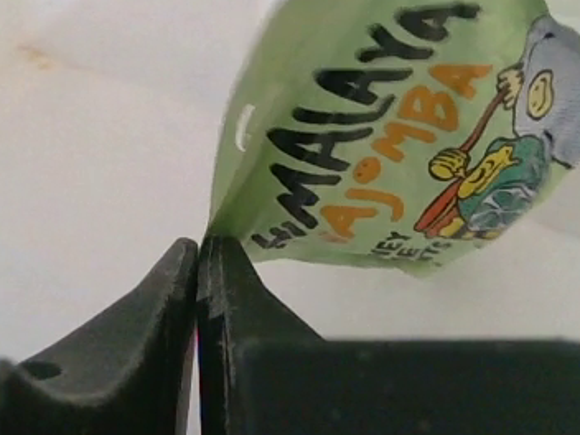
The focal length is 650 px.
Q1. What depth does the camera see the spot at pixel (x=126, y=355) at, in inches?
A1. That's 3.1 inches.

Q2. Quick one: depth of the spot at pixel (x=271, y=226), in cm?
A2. It's 15.0 centimeters away.

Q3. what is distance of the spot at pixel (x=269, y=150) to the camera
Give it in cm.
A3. Maybe 13.9 centimeters.

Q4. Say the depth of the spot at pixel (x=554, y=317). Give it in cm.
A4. It's 24.9 centimeters away.

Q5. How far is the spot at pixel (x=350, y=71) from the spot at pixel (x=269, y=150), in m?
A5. Around 0.024 meters.

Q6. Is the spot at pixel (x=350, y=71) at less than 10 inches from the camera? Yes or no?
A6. Yes

